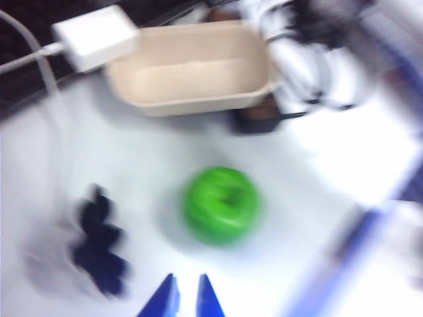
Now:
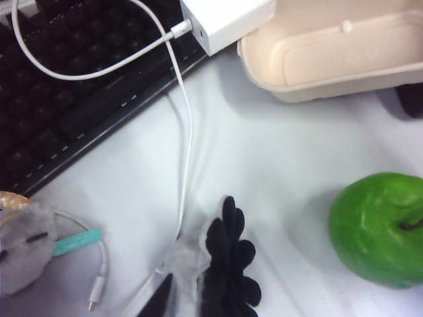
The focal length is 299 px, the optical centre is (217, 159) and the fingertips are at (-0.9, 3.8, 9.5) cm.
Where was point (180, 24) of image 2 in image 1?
[52, 44]
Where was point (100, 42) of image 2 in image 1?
out of view
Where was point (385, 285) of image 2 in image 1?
[217, 246]
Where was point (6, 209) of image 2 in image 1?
out of view
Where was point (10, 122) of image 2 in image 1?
out of view
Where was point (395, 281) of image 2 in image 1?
[223, 237]
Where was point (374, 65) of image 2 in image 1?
[211, 93]
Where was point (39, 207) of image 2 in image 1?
out of view
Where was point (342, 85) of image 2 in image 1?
[190, 106]
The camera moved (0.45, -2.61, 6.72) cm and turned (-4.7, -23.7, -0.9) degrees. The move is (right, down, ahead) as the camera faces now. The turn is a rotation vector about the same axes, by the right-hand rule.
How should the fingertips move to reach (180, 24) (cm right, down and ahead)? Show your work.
In image 1: (52, 44)
Lens distortion: small, but the shift is too small to rely on once the turn is undone
Depth ≈ 25.0 cm
Right of the camera = (x − centre x) × depth ÷ focal length = (180 − 217) × 25.0 ÷ 299 = -3.1 cm
Down from the camera = (y − centre y) × depth ÷ focal length = (24 − 159) × 25.0 ÷ 299 = -11.3 cm
From the fingertips = (right, down, depth) − fingertips = (-3.1, -11.3, 25.0) − (-0.9, 3.8, 9.5) = (-2.2, -15.1, 15.5) cm
Between the fingers? no
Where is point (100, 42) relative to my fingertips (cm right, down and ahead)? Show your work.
In image 1: out of view, so can't triangulate
Depth ≈ 26.1 cm
Right of the camera ≈ -10.1 cm
Down from the camera ≈ -10.1 cm
From the fingertips = (right, down, depth) − fingertips = (-10.1, -10.1, 26.1) − (-0.9, 3.8, 9.5) = (-9.2, -13.9, 16.6) cm
Between the fingers? no
